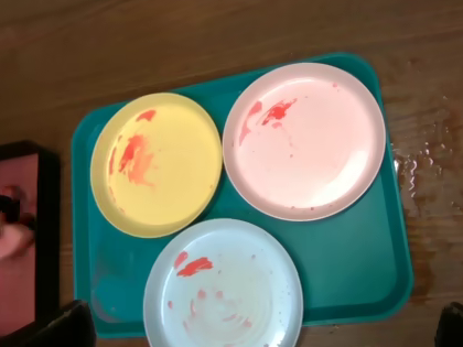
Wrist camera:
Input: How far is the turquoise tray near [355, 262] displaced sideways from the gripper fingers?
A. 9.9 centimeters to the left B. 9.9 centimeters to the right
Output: B
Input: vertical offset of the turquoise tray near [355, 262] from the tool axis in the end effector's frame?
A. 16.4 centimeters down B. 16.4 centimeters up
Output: A
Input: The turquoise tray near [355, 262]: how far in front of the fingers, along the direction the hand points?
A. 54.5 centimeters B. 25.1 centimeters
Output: B
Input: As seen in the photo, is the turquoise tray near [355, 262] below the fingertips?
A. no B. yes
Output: A
